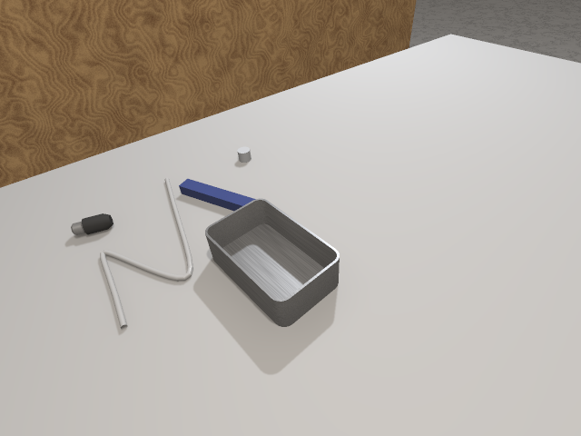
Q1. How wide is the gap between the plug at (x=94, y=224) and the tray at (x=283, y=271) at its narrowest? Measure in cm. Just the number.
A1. 14.0

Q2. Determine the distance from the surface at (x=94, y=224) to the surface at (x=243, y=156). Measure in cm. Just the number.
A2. 21.4

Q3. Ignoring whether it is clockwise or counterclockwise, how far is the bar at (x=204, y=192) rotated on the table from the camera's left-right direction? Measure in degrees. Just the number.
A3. 28

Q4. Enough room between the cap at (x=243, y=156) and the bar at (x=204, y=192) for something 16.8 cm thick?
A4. No

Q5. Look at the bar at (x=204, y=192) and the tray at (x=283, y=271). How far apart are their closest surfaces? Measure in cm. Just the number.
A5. 0.6

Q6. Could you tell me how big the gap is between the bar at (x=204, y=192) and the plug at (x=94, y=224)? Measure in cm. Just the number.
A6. 8.9

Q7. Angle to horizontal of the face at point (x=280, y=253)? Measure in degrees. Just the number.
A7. 0

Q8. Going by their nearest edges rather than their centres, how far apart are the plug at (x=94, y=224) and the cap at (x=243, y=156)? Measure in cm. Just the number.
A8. 19.0

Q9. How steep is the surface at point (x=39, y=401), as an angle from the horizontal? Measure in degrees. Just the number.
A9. 0

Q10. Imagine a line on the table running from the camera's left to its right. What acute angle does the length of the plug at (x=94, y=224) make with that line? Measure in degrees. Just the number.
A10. 20

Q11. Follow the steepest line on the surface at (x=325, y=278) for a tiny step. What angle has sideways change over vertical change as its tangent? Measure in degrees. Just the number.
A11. 0

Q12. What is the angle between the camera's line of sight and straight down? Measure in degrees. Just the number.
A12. 48

